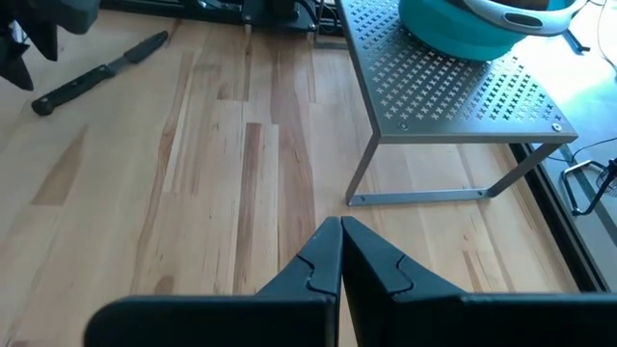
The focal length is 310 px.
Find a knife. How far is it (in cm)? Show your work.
Pixel: (106, 71)
Opposite edges: (35, 111), (166, 39)
Apparent span = √((166 - 35)² + (111 - 39)²) = 149 px
Physical span ≈ 20.2 cm
Distance = focal length × physical span / apparent span = 310 × 20.2 / 149 = 42.0 cm
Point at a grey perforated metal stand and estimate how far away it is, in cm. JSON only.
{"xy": [442, 99], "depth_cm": 31.0}
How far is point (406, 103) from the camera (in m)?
0.299
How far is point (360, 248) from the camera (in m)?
0.079
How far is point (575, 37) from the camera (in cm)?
253.4
